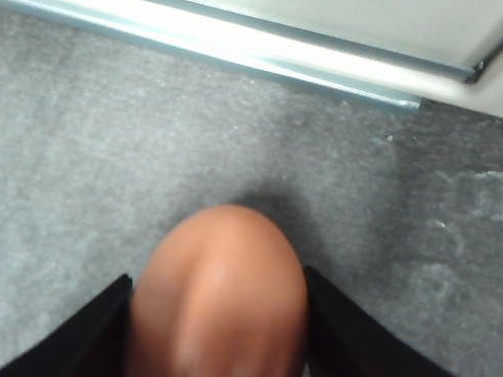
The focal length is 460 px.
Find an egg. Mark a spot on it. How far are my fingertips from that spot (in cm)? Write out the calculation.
Where the fingertips would meet: at (217, 285), depth ≈ 12.3 cm
Egg: at (218, 308), depth ≈ 8.9 cm
Forward = object depth - fingertip depth = 8.9 - 12.3 = -3.4 cm
Right of the fingertips ≈ 0.0 cm
Down from the fingertips ≈ -0.4 cm
Straight-line distance = sqrt(forward^2 + right^2 + down^2) = sqrt((-3.4)^2 + 0.0^2 + (-0.4)^2) = 3.4 cm
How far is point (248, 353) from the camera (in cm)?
8.7
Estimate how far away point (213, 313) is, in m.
0.088
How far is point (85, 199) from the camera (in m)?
0.142
